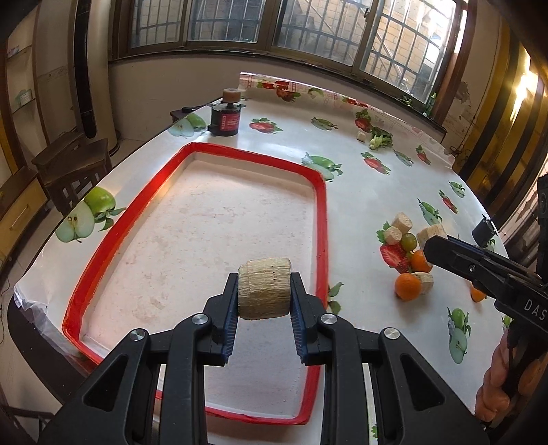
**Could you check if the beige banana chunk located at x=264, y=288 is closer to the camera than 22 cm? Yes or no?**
yes

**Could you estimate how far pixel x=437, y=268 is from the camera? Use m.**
approx. 0.246 m

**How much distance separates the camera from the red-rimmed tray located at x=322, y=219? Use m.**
approx. 0.237 m

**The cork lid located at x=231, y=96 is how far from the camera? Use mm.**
approx. 325 mm

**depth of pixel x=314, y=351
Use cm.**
approx. 6.5 cm

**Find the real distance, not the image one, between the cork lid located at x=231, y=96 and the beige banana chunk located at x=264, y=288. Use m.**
approx. 0.349 m

